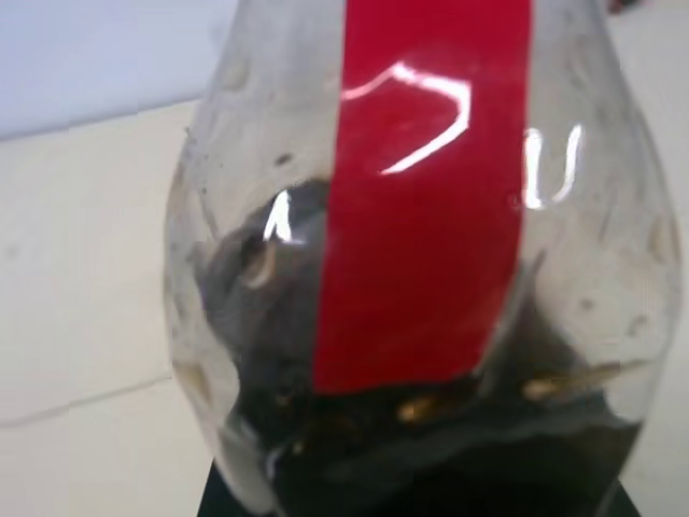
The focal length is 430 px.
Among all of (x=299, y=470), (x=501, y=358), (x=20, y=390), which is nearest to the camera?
(x=299, y=470)

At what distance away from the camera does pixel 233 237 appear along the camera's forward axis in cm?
18.7

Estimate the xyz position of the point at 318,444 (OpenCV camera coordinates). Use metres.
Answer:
(-0.004, 0.028, 0.065)

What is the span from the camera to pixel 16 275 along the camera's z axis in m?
0.319

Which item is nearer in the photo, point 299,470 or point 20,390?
point 299,470

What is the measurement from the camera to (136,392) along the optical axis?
234 millimetres

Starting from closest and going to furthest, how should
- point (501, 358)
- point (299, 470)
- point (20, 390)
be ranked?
point (299, 470) → point (501, 358) → point (20, 390)

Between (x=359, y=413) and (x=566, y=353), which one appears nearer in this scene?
(x=359, y=413)

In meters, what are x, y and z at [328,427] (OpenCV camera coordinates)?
(-0.002, 0.026, 0.067)

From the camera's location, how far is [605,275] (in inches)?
6.80

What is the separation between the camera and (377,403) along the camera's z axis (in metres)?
0.069

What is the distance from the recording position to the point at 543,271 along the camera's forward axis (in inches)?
6.83

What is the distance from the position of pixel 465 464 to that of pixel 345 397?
0.021m

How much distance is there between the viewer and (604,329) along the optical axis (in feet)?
0.531

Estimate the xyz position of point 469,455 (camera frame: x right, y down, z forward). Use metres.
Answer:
(0.019, 0.030, 0.064)

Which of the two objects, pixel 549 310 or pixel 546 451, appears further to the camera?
pixel 549 310

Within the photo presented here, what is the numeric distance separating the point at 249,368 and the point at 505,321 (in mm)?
96

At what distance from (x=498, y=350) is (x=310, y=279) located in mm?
76

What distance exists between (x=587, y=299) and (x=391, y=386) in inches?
5.06

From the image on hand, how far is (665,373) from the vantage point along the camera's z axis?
201mm

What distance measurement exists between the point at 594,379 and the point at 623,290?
4.4 centimetres

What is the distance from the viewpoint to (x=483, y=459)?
0.210 ft

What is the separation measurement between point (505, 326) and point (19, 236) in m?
0.390
